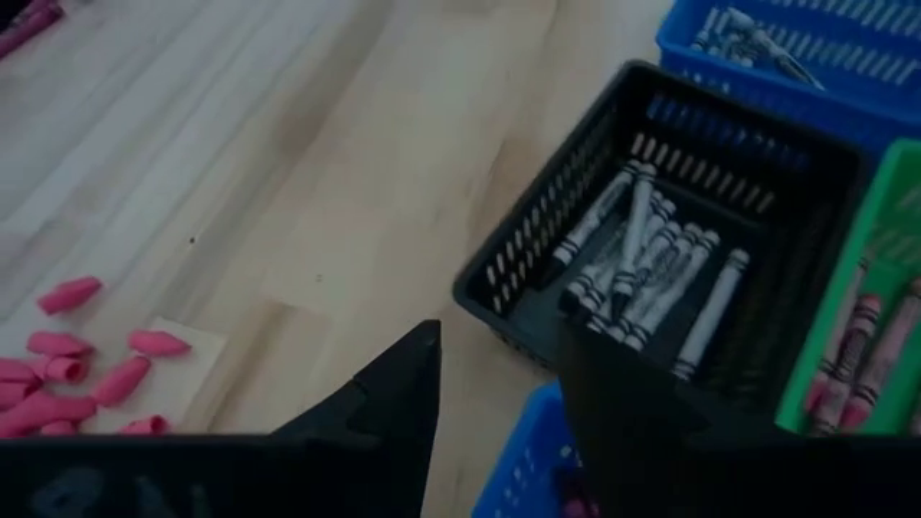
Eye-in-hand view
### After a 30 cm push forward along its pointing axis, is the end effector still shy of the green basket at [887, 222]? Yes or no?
no

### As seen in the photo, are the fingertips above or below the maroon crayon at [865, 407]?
above

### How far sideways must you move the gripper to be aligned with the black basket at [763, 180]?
right by 13.5 cm

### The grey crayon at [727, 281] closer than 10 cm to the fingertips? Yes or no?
no

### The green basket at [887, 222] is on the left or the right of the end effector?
right

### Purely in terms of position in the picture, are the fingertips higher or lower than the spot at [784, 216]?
lower

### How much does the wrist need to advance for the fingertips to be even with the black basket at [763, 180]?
around 12.9 cm

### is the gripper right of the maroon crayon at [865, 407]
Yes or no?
no

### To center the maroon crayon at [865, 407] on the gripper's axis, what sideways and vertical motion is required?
right by 15.2 cm, then down by 6.3 cm

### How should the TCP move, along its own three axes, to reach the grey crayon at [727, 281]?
right by 11.2 cm, then down by 2.6 cm, then forward by 10.3 cm

